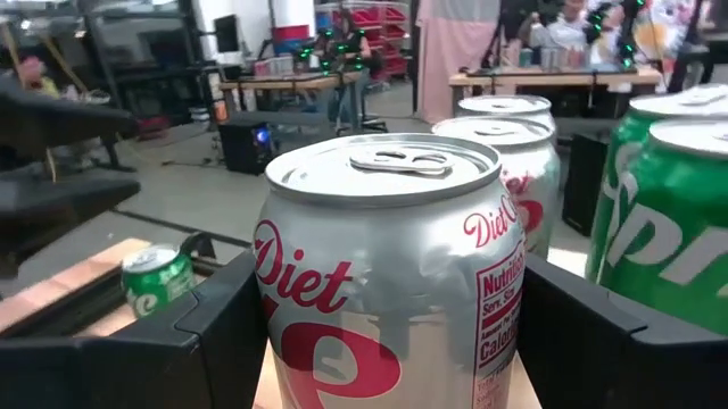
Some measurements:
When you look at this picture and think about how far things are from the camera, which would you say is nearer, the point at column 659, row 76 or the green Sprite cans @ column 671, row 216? the green Sprite cans @ column 671, row 216
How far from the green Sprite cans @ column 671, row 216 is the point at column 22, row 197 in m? ~0.30 meters
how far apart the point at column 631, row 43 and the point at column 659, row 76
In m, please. ~0.57 meters
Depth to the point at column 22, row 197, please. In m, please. ~0.19 meters
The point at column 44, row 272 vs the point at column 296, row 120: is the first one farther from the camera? no
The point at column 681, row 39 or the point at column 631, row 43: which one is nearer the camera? the point at column 631, row 43
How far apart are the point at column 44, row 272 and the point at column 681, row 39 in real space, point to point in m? ~5.49 meters
